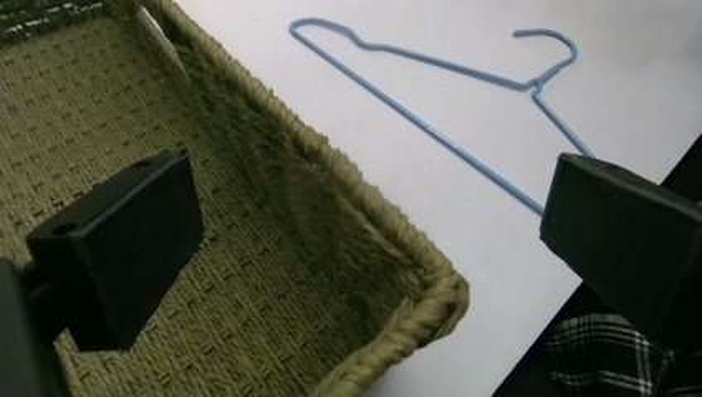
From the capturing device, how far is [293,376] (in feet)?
0.576

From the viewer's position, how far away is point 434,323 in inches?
2.99

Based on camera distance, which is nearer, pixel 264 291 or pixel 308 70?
pixel 264 291

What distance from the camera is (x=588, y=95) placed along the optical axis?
0.310 m

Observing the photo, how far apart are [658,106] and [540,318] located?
0.241 meters

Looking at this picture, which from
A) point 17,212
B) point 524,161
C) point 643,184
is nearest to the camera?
point 643,184

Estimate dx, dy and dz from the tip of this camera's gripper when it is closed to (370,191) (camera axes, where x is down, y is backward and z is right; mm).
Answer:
(3, 14, 0)

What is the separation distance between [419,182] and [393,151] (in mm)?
31

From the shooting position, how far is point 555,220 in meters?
0.087

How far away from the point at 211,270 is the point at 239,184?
0.059m

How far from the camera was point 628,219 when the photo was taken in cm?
6.7

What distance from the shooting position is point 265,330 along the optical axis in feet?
0.611

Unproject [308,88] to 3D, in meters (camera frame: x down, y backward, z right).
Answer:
(-0.088, -0.286, -0.034)

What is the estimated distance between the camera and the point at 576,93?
0.310 meters

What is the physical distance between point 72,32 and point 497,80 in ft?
1.189

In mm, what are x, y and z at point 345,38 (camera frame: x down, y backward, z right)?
(-145, -325, -5)

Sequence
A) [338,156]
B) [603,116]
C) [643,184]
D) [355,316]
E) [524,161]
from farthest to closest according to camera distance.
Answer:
[603,116], [524,161], [355,316], [338,156], [643,184]

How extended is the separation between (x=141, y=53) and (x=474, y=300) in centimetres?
31.2

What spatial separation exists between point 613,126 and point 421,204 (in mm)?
187

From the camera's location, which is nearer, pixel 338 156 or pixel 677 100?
pixel 338 156

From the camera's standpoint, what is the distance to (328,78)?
295mm

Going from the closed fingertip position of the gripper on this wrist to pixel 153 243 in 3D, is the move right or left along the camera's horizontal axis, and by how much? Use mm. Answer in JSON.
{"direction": "left", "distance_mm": 44}

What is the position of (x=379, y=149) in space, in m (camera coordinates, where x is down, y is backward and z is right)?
(-0.035, -0.258, 0.021)

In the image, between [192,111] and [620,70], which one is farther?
[620,70]

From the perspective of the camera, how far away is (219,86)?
139 millimetres

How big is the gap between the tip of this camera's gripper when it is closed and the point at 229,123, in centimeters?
8.2

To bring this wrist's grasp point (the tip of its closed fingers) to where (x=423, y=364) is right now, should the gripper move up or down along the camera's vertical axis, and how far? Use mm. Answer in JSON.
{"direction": "down", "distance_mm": 90}
